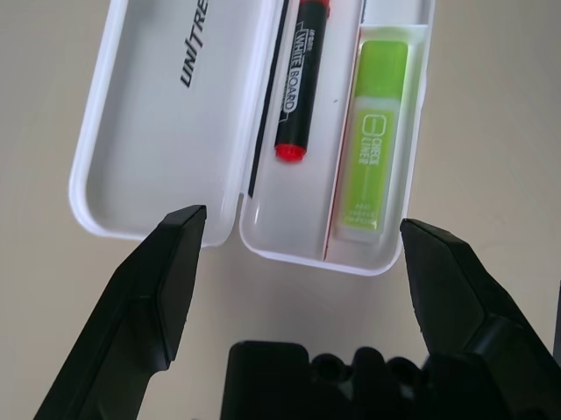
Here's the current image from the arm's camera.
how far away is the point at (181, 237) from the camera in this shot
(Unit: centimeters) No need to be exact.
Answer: 10 cm
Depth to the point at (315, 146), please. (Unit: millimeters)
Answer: 197 mm
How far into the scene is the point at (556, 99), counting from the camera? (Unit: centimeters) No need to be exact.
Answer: 17 cm
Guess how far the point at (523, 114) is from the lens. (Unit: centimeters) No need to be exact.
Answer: 18 cm
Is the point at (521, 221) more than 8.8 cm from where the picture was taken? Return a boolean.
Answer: true
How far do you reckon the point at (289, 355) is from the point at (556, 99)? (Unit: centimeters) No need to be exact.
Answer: 20 cm
